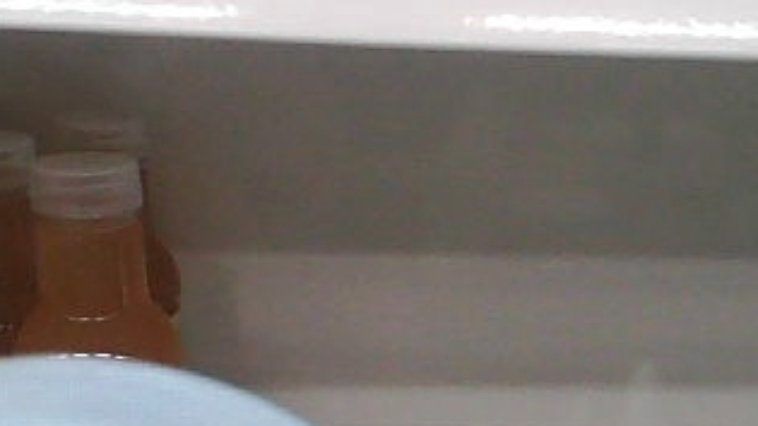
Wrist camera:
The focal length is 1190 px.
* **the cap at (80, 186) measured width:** 2.5 centimeters
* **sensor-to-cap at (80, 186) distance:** 44.9 centimeters
